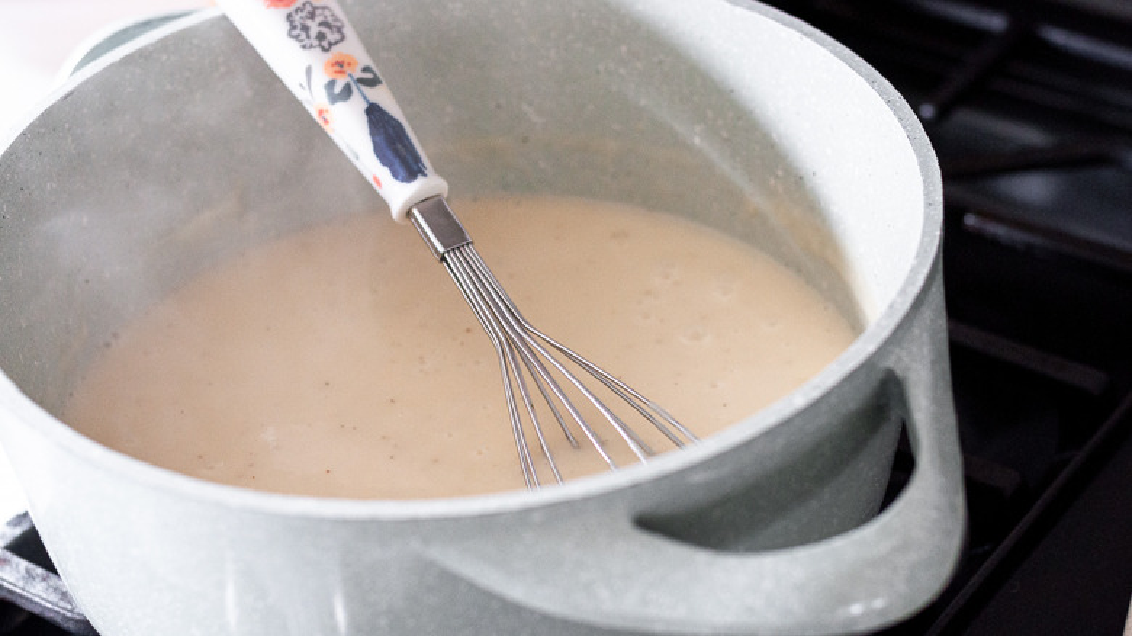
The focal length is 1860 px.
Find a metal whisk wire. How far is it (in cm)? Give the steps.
Location: (534, 356)
Opposite edges: (409, 211), (642, 461)
Size in pixels = sqrt((642 - 409)^2 + (461 - 211)^2) = 342 px
Physical size: about 10.6 cm
Depth = focal length * physical size / size in pixels = 1860 * 10.6 / 342 = 57.6 cm
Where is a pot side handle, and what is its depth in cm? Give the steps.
Location: (780, 575)
Opposite edges: (466, 580), (962, 492)
Size in pixels = sqrt((962 - 466)^2 + (580 - 492)^2) = 504 px
Physical size: about 11.4 cm
Depth = focal length * physical size / size in pixels = 1860 * 11.4 / 504 = 42.1 cm
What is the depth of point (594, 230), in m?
0.708
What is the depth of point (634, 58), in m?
0.657
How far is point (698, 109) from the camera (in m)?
0.654
